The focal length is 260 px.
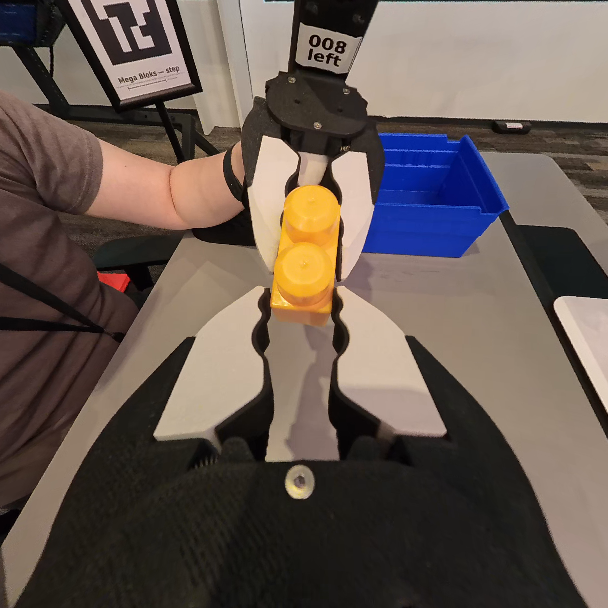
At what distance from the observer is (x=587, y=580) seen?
21.0 centimetres

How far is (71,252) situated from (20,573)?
343 millimetres

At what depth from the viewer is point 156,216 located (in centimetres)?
40.5

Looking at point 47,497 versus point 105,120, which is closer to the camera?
point 47,497

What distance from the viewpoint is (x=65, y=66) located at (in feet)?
7.078

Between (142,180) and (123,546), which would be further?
(142,180)

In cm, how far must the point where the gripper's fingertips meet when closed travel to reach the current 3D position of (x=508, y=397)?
30.2

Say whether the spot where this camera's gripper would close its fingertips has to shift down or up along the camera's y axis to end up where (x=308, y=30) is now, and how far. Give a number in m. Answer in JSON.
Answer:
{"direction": "up", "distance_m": 0.159}

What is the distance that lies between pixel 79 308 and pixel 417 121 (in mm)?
3032

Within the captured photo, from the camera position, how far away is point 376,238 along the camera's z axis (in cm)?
39.7

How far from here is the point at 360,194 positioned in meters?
0.170

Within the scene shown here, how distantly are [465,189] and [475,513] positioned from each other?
504 mm

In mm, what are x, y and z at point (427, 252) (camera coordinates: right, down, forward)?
(200, -84, 415)

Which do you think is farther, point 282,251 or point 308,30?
point 308,30

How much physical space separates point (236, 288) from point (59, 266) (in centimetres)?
22.6

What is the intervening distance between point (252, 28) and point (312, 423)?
296.6cm

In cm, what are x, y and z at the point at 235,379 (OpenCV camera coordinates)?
(-2.1, 2.3, 7.7)

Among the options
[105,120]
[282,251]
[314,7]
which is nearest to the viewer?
[282,251]

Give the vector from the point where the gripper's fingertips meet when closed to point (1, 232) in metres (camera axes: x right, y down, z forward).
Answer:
(-0.326, -0.071, 0.131)

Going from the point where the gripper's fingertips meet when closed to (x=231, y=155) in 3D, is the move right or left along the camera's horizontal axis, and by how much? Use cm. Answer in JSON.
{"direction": "left", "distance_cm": 8.5}

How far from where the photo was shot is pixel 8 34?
1.022m

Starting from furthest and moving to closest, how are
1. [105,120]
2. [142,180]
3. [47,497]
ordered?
[105,120] > [142,180] > [47,497]

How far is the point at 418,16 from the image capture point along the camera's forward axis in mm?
1894

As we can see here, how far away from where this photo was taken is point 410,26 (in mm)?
1937

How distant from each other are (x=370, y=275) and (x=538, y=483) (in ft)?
0.972

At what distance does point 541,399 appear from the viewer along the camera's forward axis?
0.292 meters

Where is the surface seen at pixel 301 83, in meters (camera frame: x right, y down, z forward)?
(-0.002, -0.156, 0.180)
